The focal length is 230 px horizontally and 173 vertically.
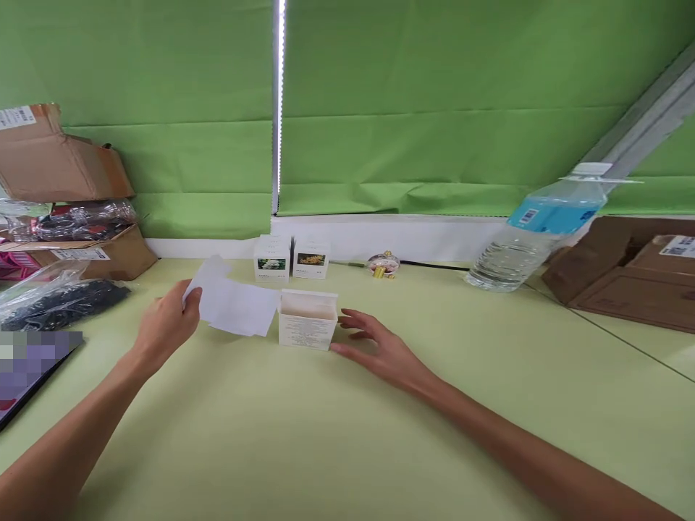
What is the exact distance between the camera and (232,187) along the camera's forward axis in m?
0.481

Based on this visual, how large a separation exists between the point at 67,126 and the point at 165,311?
63.1 centimetres

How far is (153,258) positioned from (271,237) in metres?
0.348

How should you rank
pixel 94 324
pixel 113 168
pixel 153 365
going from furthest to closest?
pixel 113 168 → pixel 94 324 → pixel 153 365

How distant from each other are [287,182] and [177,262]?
0.428m

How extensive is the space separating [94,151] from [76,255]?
0.297 metres

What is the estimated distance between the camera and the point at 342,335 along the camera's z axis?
415 mm

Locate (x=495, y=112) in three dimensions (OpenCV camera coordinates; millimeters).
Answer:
(272, -390, 576)

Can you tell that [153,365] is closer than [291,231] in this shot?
Yes

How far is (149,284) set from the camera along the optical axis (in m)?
0.412

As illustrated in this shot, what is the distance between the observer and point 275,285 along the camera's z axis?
524mm

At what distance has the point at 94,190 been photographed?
0.314 m

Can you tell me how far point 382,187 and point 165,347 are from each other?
25.50 inches

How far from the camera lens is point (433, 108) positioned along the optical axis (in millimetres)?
531

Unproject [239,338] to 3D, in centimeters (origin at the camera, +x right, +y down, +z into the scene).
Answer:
(-17.0, 17.1, 33.8)

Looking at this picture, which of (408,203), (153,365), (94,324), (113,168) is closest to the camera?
(153,365)

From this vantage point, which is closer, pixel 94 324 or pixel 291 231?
pixel 94 324

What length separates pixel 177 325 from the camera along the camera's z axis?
22.8cm

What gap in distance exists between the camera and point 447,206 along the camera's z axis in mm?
752

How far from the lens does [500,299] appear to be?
612 mm

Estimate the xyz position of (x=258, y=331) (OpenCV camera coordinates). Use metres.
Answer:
(-0.137, 0.151, 0.343)

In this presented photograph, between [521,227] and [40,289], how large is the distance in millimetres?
899

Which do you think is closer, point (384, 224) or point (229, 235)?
point (229, 235)
